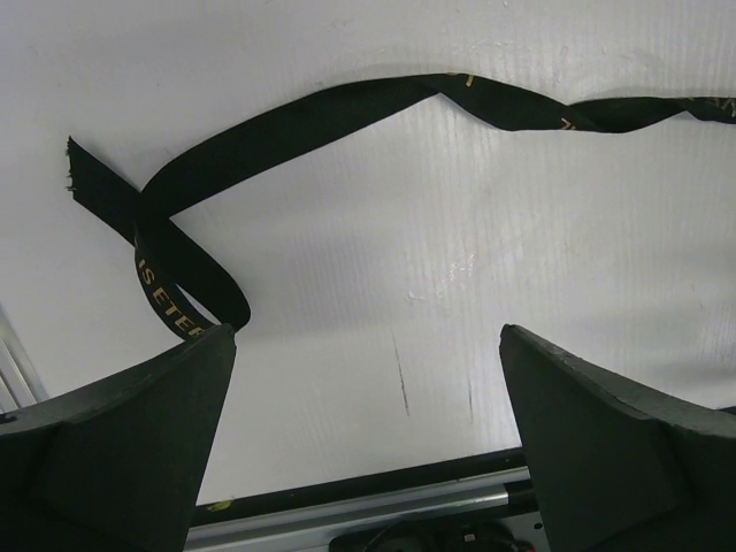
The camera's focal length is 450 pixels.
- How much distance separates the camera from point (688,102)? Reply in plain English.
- The camera is separated from point (688,102) by 22.4cm.
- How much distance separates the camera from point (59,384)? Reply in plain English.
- The camera is separated from point (59,384) by 26.6cm.
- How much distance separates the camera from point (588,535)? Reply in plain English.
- The camera is separated from point (588,535) by 8.9cm.
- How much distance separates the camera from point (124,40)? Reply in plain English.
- The camera is separated from point (124,40) by 20.0cm.
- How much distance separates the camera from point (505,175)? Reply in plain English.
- The camera is separated from point (505,175) by 23.3cm.
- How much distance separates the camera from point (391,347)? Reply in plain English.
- The camera is separated from point (391,347) by 26.8cm.
